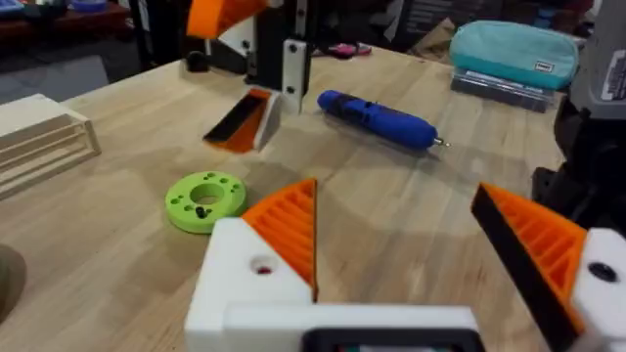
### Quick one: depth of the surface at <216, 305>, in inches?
5.5in.

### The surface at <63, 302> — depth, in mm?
The surface at <63, 302> sits about 303mm away.

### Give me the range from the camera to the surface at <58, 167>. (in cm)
I'd estimate 43.2cm.

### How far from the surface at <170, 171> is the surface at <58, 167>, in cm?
Around 13.0cm.

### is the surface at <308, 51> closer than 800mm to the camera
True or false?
True.

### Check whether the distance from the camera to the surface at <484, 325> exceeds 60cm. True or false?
False.

